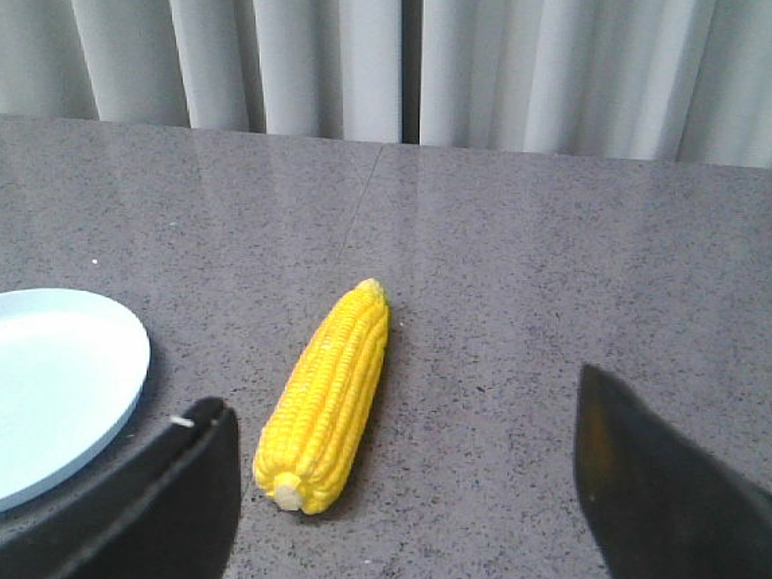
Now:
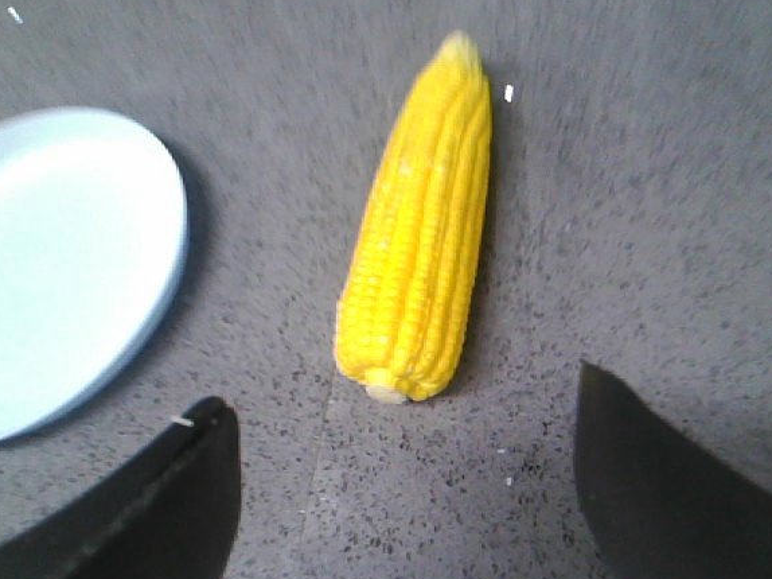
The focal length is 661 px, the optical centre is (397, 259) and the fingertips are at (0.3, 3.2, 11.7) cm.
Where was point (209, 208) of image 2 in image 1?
[161, 374]
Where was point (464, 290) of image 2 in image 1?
[355, 430]
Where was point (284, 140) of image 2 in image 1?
[231, 334]
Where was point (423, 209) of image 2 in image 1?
[335, 370]
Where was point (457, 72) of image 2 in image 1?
[368, 297]
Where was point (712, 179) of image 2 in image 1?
[531, 393]
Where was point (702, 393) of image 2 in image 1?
[514, 529]
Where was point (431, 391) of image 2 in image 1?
[320, 504]
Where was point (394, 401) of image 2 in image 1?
[292, 507]
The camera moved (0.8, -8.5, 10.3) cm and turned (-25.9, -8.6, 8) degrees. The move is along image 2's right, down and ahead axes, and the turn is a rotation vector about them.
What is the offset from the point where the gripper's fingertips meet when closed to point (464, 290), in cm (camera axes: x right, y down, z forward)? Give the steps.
Same point in image 1: (355, 430)
Lens distortion: small
Without the rotation = (355, 430) rotated by (25.9, 8.6, -8) degrees = (459, 123)
Disparity in y = 123 - 290 = -167 px
Pixels from centre = 123 - 259 = -136 px
Depth = (focal length * move down - pixels from centre * move ahead) / disparity = (661 * (-8.5) - (-136) * 10.3) / (-167) = (-5618.5 - (-1400.8)) / (-167) = -4217.7 / (-167) = 25.3 cm
Right of the camera = (x - centre x) * depth / focal length = (464 - 397) * 25.3 / 661 = 2.6 cm
Down from the camera = (y - centre y) * depth / focal length = (290 - 259) * 25.3 / 661 = 1.2 cm
From the fingertips = (right, down, depth) - fingertips = (2.6, 1.2, 25.3) - (0.3, 3.2, 11.7) = (2.3, -2.0, 13.6) cm
Is that point where the fingertips would close? no
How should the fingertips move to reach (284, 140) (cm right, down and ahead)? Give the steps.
Same point in image 1: (231, 334)
Lens distortion: small
Without the rotation = (231, 334) rotated by (25.9, 8.6, -8) degrees = (320, 45)
Disparity in y = 45 - 140 = -95 px
Pixels from centre = 45 - 259 = -214 px
Depth = (focal length * move down - pixels from centre * move ahead) / disparity = (661 * (-8.5) - (-214) * 10.3) / (-95) = (-5618.5 - (-2204.2)) / (-95) = -3414.3 / (-95) = 35.9 cm
Right of the camera = (x - centre x) * depth / focal length = (284 - 397) * 35.9 / 661 = -6.1 cm
Down from the camera = (y - centre y) * depth / focal length = (140 - 259) * 35.9 / 661 = -6.5 cm
From the fingertips = (right, down, depth) - fingertips = (-6.1, -6.5, 35.9) - (0.3, 3.2, 11.7) = (-6.4, -9.7, 24.2) cm
Is that point where the fingertips would close? no
